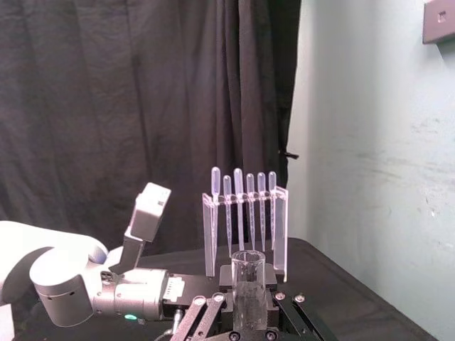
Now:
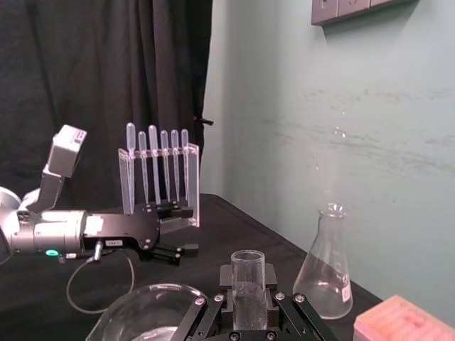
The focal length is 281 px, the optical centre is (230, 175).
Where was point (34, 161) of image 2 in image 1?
[129, 195]
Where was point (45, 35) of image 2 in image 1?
[144, 82]
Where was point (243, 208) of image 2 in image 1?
[332, 251]
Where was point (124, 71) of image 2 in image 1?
[210, 108]
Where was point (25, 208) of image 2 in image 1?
[108, 269]
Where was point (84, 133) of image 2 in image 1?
[168, 192]
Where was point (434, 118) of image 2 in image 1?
out of view
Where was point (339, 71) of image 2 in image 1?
out of view
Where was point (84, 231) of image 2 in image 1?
[164, 296]
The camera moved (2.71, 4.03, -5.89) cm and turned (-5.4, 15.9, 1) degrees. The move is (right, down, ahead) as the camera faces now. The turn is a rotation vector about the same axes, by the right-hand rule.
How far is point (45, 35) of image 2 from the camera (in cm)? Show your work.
Same point in image 1: (144, 82)
Lens distortion: small
Without the rotation = (144, 82) rotated by (5.4, -15.9, -1) degrees = (40, 38)
Disparity in x = 40 - 45 = -5 px, too small to triangulate
Depth ≈ 98.7 cm
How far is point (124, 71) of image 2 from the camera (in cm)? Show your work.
Same point in image 1: (210, 108)
Lens distortion: small
Without the rotation = (210, 108) rotated by (5.4, -15.9, -1) degrees = (124, 75)
Disparity in y = 75 - 71 = 4 px, too small to triangulate
Depth ≈ 105.1 cm
